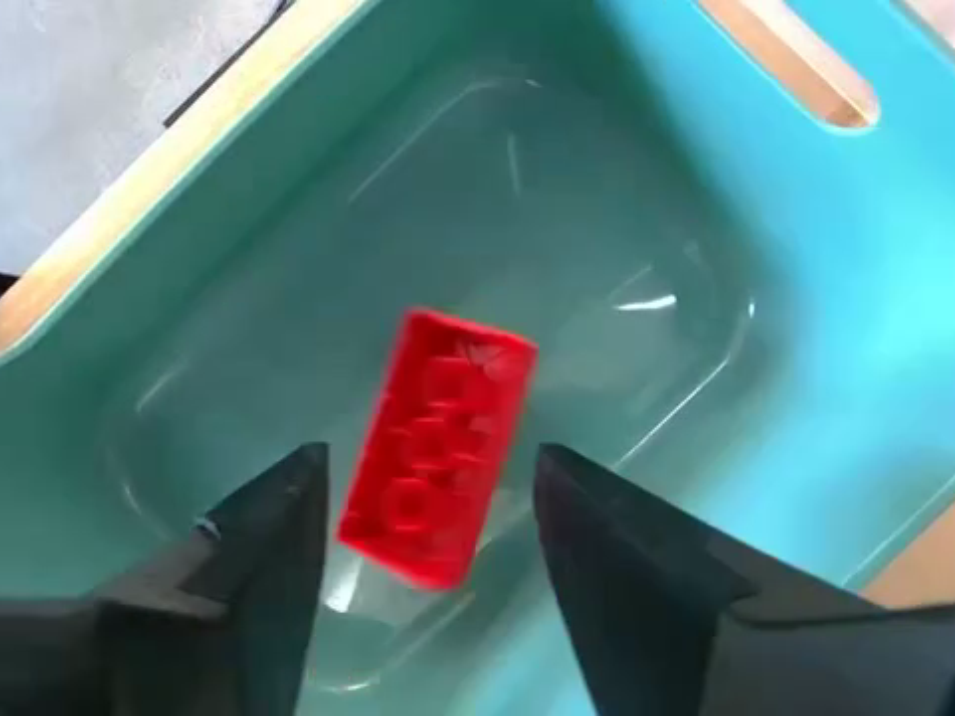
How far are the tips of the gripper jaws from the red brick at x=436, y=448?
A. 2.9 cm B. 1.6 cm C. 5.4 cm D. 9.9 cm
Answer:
A
